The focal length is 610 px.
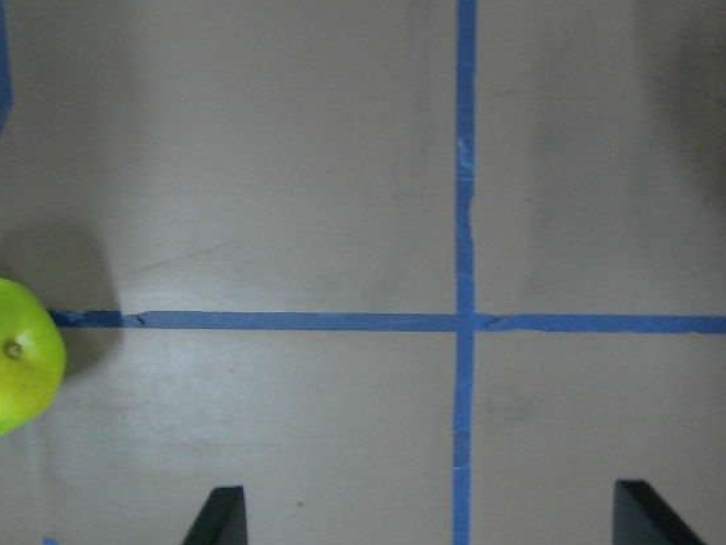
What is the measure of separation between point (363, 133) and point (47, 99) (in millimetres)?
168

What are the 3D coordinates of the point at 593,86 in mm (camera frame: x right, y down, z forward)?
(115, -93, 298)

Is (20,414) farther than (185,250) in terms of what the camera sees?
No

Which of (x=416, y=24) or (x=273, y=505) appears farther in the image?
(x=273, y=505)

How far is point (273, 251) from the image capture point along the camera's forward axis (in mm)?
326

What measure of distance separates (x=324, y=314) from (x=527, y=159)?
0.438 ft

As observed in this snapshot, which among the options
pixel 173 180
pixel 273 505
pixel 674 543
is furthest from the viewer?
pixel 273 505

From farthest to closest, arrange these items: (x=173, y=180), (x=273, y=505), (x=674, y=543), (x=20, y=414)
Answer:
(x=273, y=505), (x=173, y=180), (x=20, y=414), (x=674, y=543)

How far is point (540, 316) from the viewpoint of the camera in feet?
1.045

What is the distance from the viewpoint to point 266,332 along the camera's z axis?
1.093 feet

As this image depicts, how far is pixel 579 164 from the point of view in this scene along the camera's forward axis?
305mm

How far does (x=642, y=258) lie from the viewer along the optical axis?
30.9 centimetres

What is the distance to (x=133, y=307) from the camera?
338mm

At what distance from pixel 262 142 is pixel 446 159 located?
3.78 inches

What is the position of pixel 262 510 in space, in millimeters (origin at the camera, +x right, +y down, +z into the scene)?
(-58, 138, 350)

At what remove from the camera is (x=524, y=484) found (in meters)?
0.334

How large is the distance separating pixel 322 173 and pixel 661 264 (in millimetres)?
182

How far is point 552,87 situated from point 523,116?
0.019 m

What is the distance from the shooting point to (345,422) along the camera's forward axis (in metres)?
0.337

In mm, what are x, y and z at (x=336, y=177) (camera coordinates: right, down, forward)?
(-14, -49, 316)

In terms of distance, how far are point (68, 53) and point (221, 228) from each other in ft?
0.390

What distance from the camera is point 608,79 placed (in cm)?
29.7

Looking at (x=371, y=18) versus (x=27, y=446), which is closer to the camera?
(x=371, y=18)
